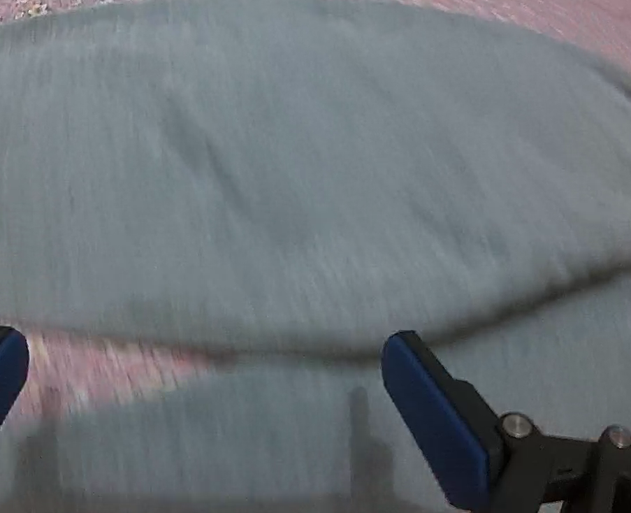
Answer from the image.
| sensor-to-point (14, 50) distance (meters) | 0.168 |
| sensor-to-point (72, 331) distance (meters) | 0.142 |
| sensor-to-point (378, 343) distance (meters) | 0.163 |
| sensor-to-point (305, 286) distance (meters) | 0.166 |
